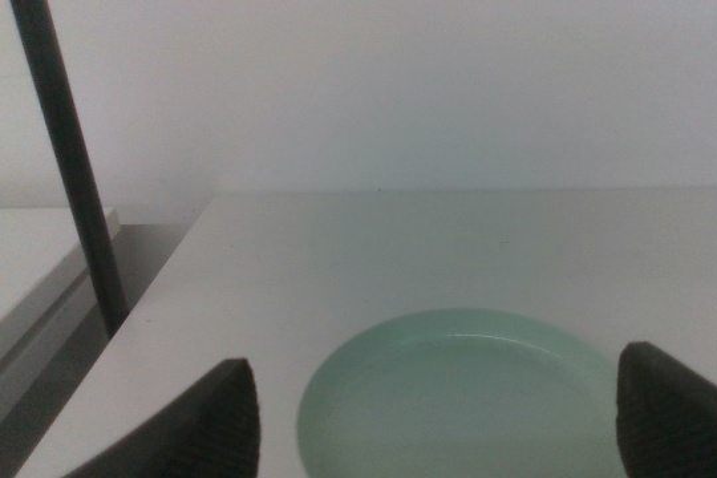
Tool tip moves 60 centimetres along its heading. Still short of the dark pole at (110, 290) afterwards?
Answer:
No
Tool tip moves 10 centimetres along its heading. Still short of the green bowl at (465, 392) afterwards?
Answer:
Yes
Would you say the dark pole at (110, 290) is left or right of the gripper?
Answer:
Left for the dark pole at (110, 290).
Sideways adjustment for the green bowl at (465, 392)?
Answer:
Approximately 20 millimetres right.
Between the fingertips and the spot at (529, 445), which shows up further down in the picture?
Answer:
The spot at (529, 445) is further down in the picture.
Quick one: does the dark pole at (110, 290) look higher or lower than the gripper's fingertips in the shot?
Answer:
The dark pole at (110, 290) is higher in the shot.
